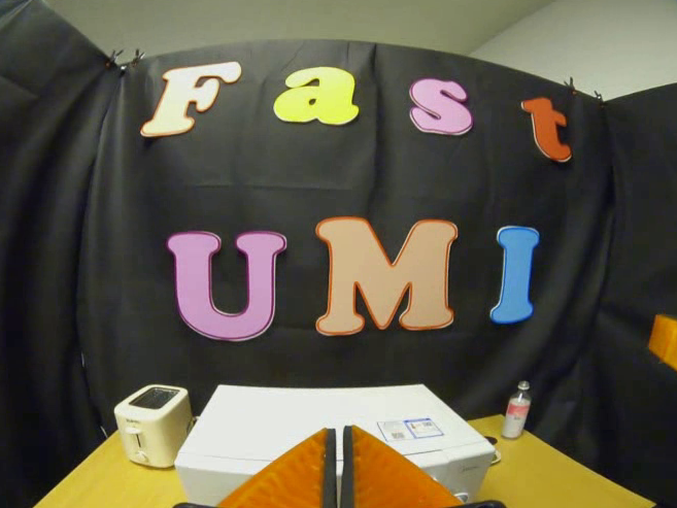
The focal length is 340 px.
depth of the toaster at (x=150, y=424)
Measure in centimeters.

50.0

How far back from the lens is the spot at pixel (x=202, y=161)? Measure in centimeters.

82.7

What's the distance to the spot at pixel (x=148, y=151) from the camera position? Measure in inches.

31.6

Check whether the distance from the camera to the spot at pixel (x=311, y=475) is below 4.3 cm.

no

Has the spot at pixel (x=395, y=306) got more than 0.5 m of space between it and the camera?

yes

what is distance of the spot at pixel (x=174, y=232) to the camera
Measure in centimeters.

80.5

